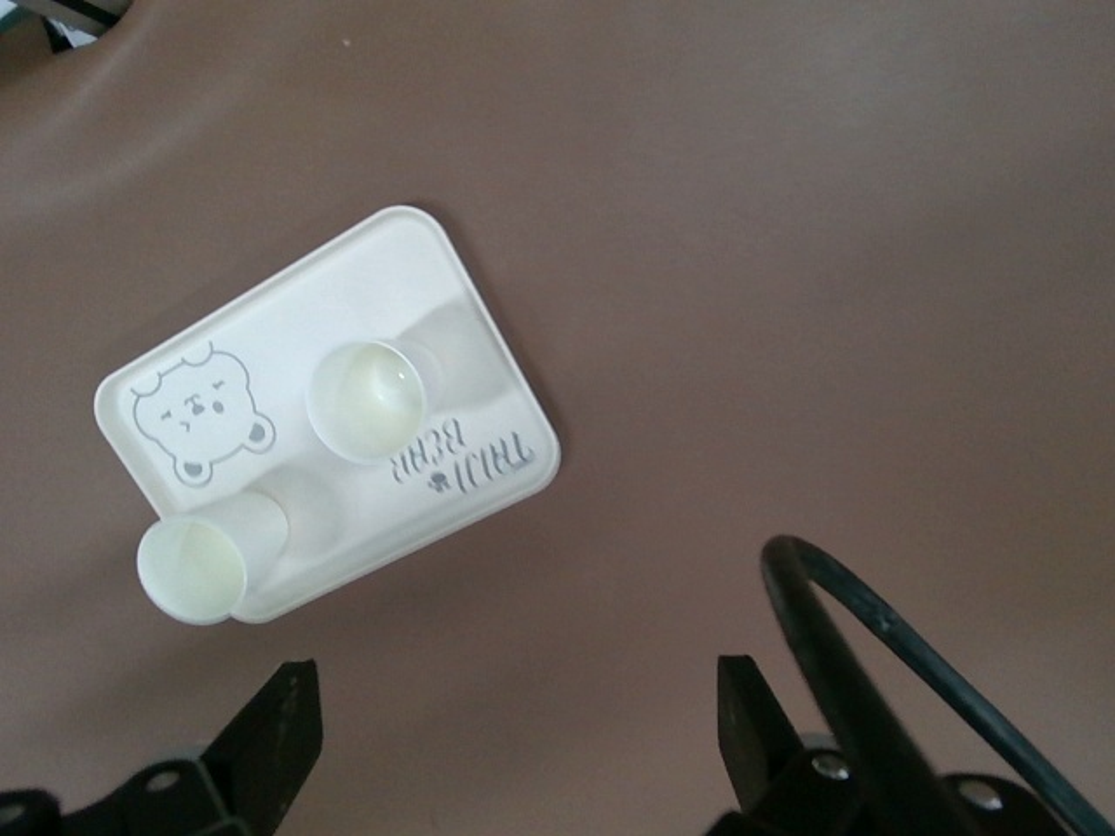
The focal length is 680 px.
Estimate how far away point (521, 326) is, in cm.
47.1
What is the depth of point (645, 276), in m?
0.455
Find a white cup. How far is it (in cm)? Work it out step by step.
Pixel: (199, 558)
Edges: (160, 606), (255, 492)
Apparent size = √((255 − 160)² + (606 − 492)²) = 148 px
True size ≈ 10.1 cm
Depth = focal length × true size / apparent size = 680 × 10.1 / 148 = 46.4 cm
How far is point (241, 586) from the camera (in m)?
0.444
